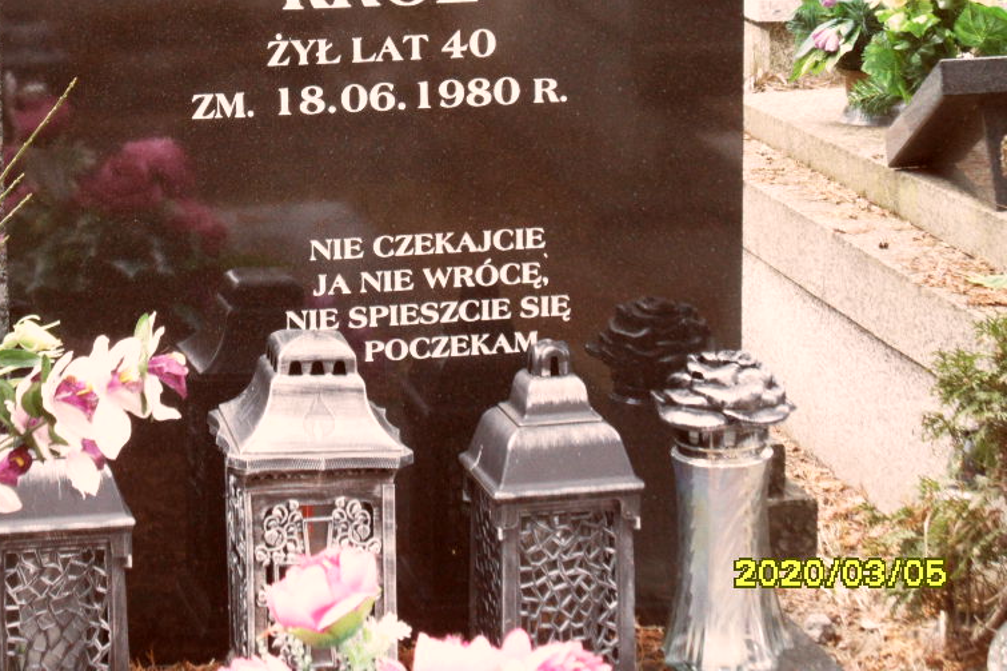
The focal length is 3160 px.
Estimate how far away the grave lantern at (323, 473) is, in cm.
232.9
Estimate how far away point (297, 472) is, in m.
2.264
